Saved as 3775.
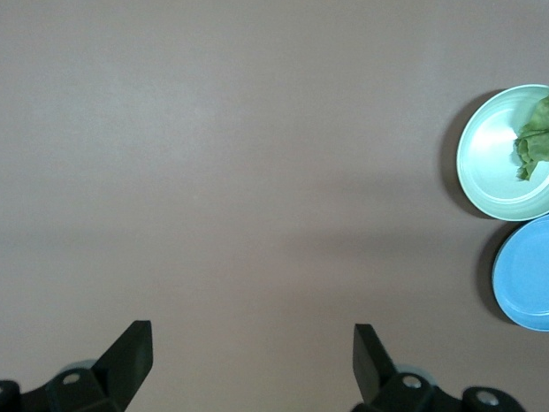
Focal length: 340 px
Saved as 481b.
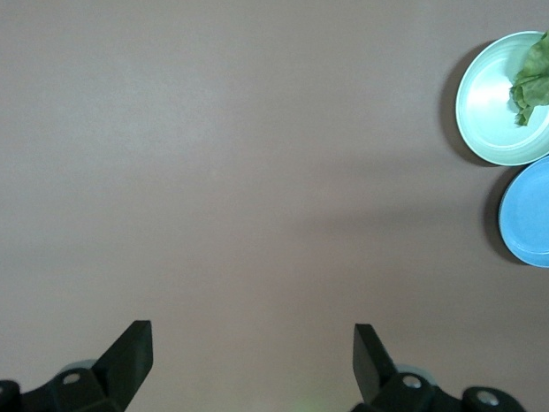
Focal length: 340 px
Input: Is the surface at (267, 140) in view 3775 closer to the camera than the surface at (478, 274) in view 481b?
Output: Yes.
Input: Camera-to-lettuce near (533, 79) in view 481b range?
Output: 0.524 meters.
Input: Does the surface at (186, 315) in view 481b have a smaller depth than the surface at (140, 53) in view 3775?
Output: No.
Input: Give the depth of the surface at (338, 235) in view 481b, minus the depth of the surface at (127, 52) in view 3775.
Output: 0.097 meters.
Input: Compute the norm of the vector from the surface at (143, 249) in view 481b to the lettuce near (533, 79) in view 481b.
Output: 0.684 meters.
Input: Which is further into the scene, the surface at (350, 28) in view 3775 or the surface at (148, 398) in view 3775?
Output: The surface at (148, 398) in view 3775.
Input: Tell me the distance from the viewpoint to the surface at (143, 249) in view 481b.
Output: 0.592 meters.
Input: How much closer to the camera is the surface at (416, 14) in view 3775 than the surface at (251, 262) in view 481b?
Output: 0.108 meters.
